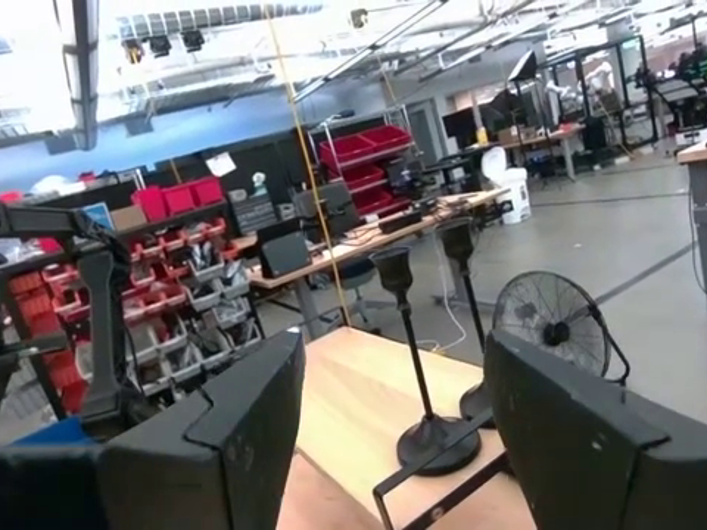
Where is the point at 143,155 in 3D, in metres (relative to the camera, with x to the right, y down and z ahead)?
(-2.115, -1.104, 4.759)

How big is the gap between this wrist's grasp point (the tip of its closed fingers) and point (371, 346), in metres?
0.53

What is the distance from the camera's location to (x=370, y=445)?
0.42 meters

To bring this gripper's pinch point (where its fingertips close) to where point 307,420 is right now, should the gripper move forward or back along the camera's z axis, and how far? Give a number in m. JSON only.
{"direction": "forward", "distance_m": 0.387}

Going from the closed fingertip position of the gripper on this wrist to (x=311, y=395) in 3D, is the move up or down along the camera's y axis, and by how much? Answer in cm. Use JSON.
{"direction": "down", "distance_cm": 13.1}

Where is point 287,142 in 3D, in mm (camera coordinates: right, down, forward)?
(-701, -1309, 5085)

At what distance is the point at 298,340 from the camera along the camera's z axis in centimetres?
9.8

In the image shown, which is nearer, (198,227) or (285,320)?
(198,227)

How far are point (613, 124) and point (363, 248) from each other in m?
4.29

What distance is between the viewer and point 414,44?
5.05 metres

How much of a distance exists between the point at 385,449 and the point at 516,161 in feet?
18.70

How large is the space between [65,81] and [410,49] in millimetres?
3276

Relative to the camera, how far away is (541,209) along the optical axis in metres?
5.39

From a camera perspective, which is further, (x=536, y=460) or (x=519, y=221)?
(x=519, y=221)

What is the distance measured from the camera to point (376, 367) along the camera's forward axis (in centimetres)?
56.9

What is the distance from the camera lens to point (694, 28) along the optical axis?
4.81 m

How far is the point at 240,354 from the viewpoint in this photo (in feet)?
7.91

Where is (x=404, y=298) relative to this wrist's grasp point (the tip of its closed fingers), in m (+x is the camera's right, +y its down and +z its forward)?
(0.030, 0.006, 0.259)

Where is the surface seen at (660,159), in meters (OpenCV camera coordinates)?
(3.805, -1.305, 5.945)

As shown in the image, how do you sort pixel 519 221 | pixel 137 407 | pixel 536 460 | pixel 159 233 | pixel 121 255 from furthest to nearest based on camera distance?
pixel 519 221 > pixel 159 233 > pixel 121 255 > pixel 137 407 > pixel 536 460

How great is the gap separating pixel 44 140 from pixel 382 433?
5226mm

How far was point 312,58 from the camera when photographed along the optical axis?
193.28 inches

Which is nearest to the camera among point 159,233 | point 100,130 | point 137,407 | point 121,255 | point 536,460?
point 536,460

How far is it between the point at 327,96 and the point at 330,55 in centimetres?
40.6

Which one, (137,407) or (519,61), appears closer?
(137,407)

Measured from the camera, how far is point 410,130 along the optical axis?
5.20 m

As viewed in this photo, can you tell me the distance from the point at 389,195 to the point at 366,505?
14.138 feet
